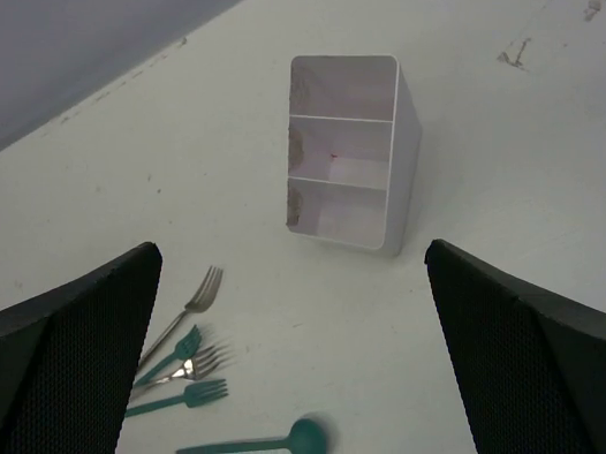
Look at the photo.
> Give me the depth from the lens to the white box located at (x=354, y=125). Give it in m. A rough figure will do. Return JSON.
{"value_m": 0.39}
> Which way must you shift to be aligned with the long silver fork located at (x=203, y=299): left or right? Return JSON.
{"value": "left"}
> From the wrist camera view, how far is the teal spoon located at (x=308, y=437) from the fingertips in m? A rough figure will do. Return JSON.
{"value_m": 0.34}
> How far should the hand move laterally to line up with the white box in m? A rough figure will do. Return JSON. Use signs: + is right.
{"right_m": 0.05}
